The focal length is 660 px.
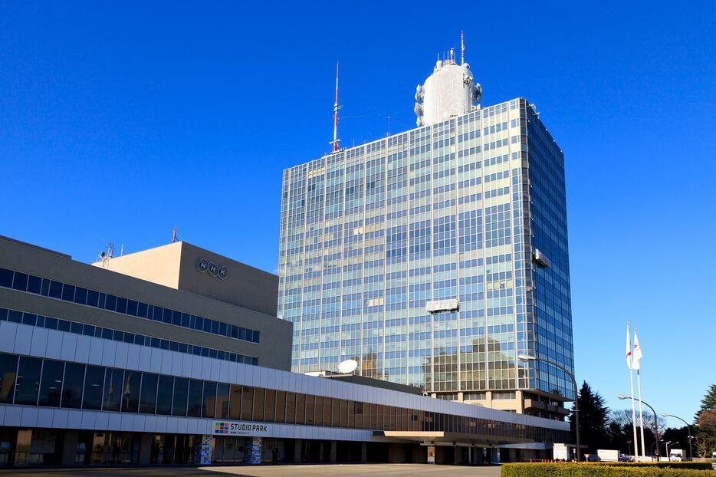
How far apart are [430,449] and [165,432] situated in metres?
41.0

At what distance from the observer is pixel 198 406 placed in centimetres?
4825

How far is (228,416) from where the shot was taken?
166 ft

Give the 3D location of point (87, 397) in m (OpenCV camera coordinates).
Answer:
(-16.47, 9.70, 40.50)

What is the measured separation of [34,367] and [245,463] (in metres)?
20.3

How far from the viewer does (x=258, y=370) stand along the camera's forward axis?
2119 inches

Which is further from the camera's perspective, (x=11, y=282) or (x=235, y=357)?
(x=235, y=357)

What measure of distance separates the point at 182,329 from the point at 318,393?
45.2 feet

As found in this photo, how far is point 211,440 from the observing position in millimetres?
49469

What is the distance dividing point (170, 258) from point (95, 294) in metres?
10.6

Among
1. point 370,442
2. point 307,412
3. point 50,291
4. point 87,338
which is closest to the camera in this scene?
point 87,338

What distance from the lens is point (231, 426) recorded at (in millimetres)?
50750

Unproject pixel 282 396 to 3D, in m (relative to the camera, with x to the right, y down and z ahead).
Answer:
(-6.41, 13.37, 56.38)

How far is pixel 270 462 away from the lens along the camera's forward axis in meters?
55.1

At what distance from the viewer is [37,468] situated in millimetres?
35812

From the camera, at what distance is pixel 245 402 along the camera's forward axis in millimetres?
52469

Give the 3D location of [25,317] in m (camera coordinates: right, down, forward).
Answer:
(-24.04, 5.74, 48.06)

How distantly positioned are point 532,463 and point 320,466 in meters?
21.3

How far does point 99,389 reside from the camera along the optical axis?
135 ft

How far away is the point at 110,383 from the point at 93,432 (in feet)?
10.1

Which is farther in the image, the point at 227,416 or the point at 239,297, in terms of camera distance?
the point at 239,297

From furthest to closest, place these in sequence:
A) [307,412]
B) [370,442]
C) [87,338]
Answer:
1. [370,442]
2. [307,412]
3. [87,338]

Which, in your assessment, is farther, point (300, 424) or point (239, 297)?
point (239, 297)
